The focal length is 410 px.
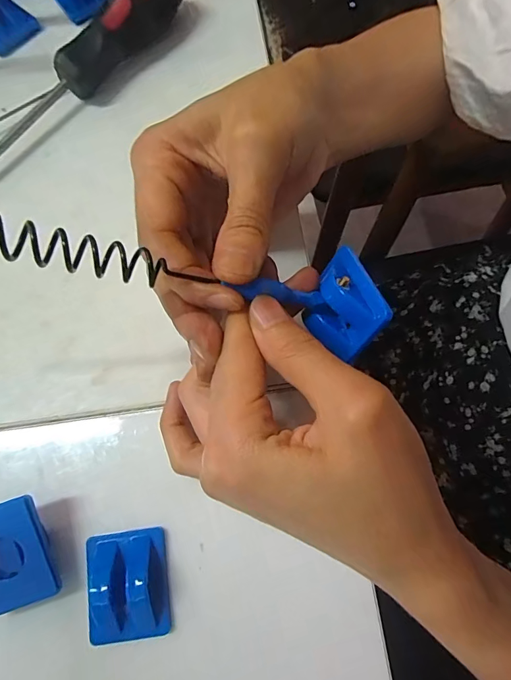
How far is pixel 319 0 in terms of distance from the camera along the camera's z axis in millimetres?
740

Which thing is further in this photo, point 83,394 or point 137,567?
point 83,394

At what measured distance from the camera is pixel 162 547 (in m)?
0.175

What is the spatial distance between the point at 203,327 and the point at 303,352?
40 mm

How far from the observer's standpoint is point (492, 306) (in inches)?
13.99

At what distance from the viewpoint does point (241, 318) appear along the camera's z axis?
14.9 cm

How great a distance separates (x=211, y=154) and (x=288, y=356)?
0.089m

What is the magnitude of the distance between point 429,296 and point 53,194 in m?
0.357

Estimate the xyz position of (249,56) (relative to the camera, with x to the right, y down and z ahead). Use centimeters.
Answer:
(-0.4, -17.4, 27.5)

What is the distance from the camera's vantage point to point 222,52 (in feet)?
0.905

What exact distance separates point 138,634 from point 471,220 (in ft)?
3.712

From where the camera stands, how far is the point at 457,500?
0.370 metres

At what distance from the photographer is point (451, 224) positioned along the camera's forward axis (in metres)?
1.052

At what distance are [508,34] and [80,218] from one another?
270 mm

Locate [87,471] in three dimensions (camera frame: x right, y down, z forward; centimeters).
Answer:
(-8.0, 6.4, 18.8)

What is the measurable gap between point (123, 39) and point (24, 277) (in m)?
0.151

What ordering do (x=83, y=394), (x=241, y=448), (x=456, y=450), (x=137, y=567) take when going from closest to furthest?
(x=241, y=448), (x=137, y=567), (x=83, y=394), (x=456, y=450)

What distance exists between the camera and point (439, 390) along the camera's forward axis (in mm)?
383

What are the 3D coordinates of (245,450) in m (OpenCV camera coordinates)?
(-0.003, 0.035, 0.123)

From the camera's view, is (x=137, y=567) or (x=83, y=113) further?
(x=83, y=113)

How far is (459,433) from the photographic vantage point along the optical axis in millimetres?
366

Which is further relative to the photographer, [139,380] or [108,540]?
[139,380]

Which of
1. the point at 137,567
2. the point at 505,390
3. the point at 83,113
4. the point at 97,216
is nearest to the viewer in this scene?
the point at 137,567
